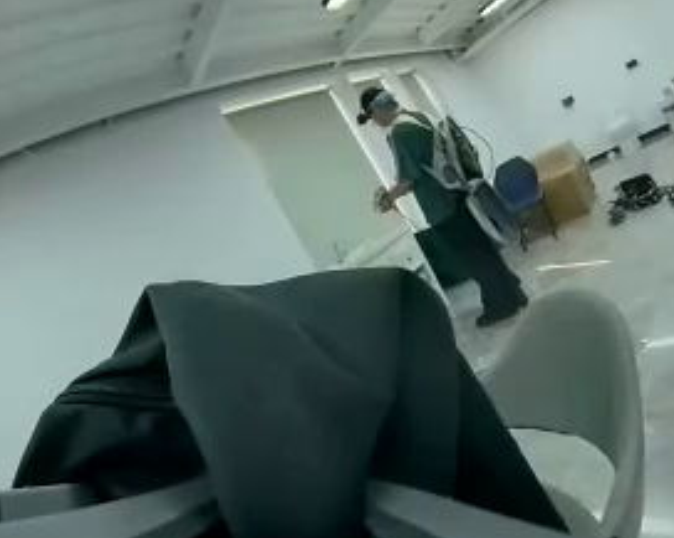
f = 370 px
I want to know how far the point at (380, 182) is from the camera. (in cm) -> Looks like 406.0 centimeters.
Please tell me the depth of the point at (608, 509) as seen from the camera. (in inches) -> 12.8 inches or so.
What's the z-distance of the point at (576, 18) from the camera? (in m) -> 3.965 meters from the camera.
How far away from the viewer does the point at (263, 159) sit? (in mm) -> Looks like 3298 millimeters.
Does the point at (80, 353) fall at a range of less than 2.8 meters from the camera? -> yes
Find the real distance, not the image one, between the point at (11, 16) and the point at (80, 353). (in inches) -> Roughly 78.9 inches in a straight line.
